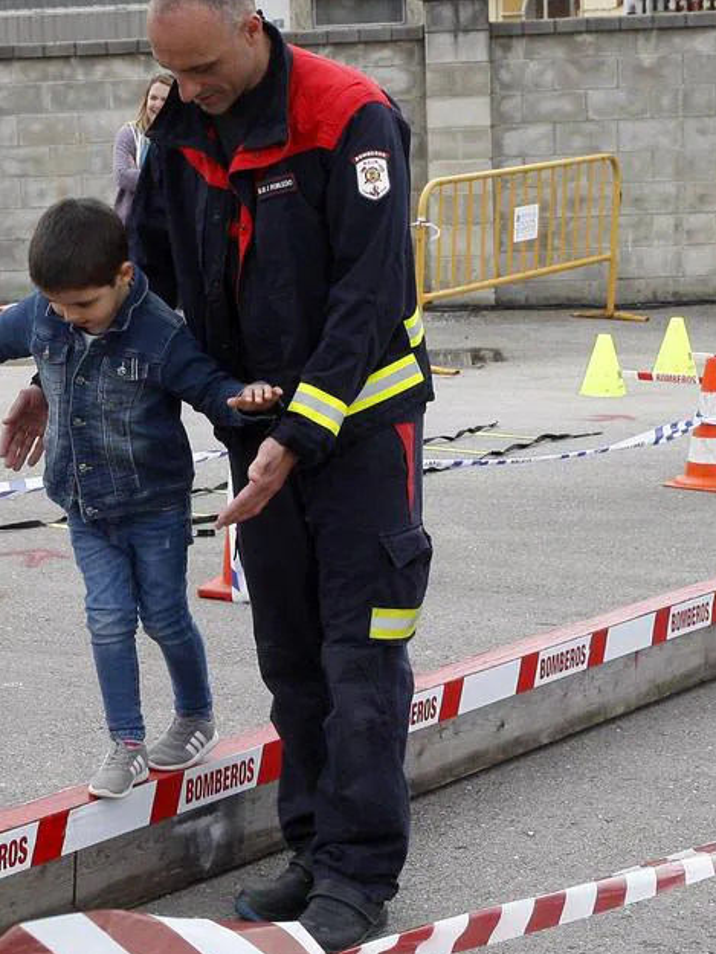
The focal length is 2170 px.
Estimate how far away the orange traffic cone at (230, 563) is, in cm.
784.0
